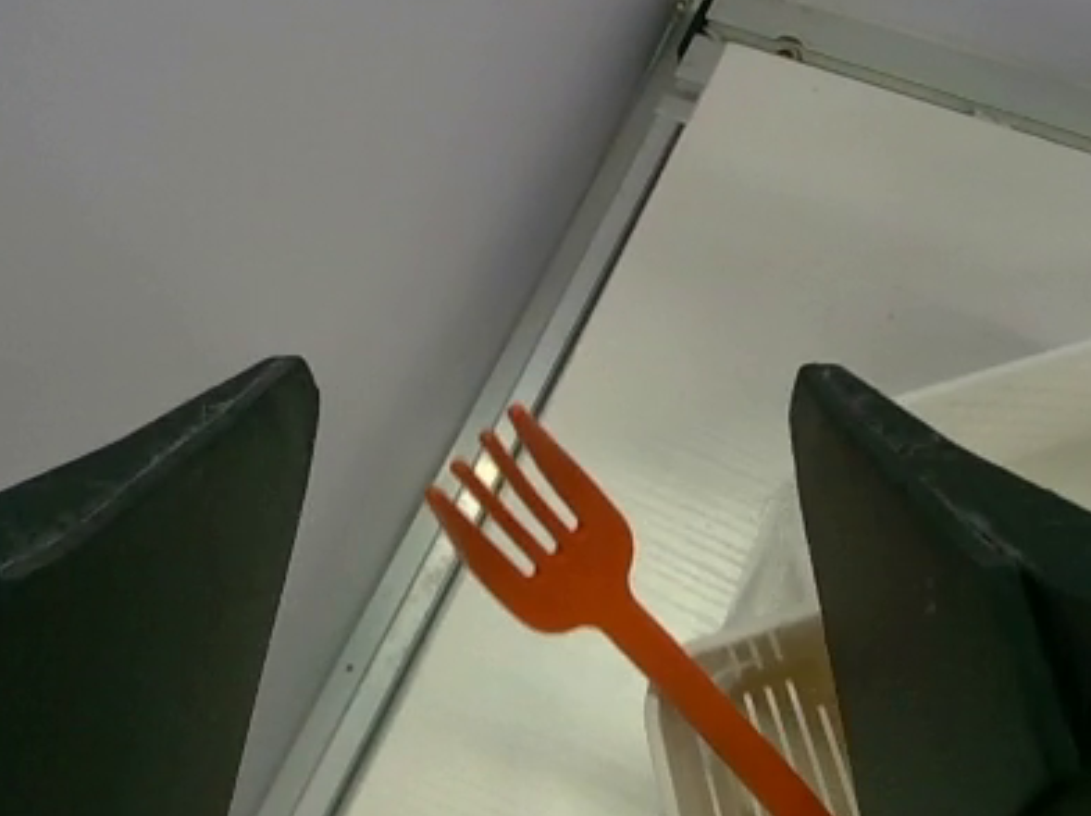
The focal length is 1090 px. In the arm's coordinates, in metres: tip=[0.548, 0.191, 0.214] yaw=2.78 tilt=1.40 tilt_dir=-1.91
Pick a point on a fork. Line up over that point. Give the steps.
Fork: pixel (576, 584)
Where the gripper would land: (627, 640)
Error right in the picture: about 0.001 m
Error up in the picture: about -0.021 m, ignoring height (the point only appears above the landing spot because of the viewpoint)
Picture right, in the arm's axes = (cos(yaw), sin(yaw)) = (cos(2.78), sin(2.78)) = (-0.935, 0.354)
Picture up, in the arm's axes = (-sin(yaw), cos(yaw)) = (-0.354, -0.935)
Move = error right * picture right + error up * picture up = 0.001 * (-0.935, 0.354) + (-0.021) * (-0.354, -0.935) = (0.006, 0.020) m
New position = tip + move = (0.548, 0.191) + (0.006, 0.020) = (0.554, 0.211) m
Distance to move = sqrt(0.006^2 + 0.020^2) = 0.021 m
Already lined up (within 0.02 m)? 0.021 >= 0.02, so no
